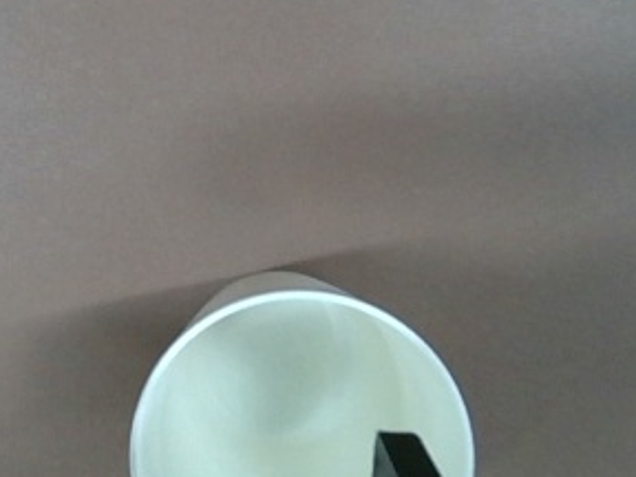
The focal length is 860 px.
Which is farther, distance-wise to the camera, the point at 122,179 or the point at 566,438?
the point at 566,438

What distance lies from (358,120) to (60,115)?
0.095m

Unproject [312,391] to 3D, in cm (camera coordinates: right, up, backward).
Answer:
(-0.3, -4.8, -28.1)

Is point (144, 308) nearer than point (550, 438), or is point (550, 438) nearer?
point (144, 308)

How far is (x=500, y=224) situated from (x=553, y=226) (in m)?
0.017

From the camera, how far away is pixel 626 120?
288 millimetres

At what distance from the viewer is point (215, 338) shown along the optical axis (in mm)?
276

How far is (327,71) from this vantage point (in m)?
0.272

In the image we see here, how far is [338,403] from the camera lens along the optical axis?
11.00 inches

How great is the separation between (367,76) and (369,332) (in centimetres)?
8.0

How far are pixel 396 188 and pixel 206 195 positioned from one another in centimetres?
6.0

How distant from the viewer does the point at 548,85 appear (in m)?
0.283

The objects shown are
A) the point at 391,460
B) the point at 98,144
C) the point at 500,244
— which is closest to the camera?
the point at 391,460

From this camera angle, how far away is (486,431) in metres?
0.295

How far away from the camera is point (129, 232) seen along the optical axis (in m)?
0.269

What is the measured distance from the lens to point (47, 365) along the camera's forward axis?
0.271m

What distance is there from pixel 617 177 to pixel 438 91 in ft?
0.208

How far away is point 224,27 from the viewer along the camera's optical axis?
26.5 cm

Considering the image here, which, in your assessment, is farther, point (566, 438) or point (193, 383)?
point (566, 438)

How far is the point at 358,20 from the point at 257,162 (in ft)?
0.180

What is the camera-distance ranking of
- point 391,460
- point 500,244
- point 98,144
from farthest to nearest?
point 500,244 > point 98,144 > point 391,460

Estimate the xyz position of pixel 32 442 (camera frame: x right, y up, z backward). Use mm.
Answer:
(-93, -67, -274)

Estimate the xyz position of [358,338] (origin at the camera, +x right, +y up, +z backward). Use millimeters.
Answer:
(12, -30, -274)
